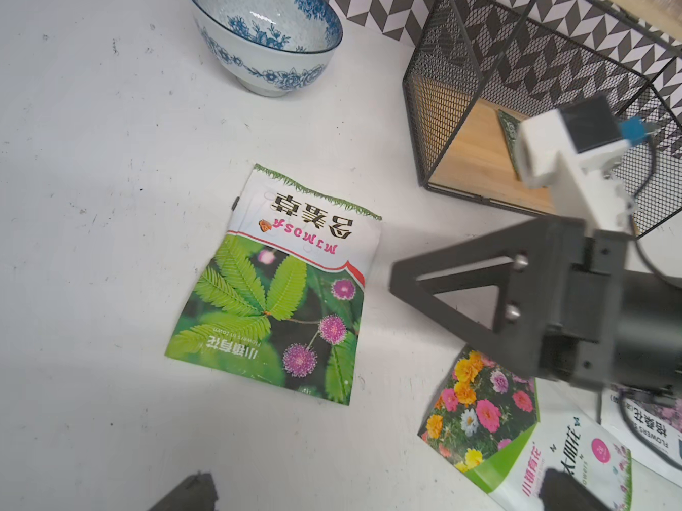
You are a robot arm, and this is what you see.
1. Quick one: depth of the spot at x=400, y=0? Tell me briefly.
Estimated at 44.7cm.
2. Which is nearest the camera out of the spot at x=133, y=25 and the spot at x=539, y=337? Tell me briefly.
The spot at x=539, y=337 is nearer the lens.
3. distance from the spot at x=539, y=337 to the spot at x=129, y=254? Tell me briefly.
My estimate is 22.1cm.
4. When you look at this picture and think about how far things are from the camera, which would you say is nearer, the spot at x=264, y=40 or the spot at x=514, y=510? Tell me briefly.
That would be the spot at x=514, y=510.
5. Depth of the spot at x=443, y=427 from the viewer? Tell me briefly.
Roughly 21.0cm from the viewpoint.
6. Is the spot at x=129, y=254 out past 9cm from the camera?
yes
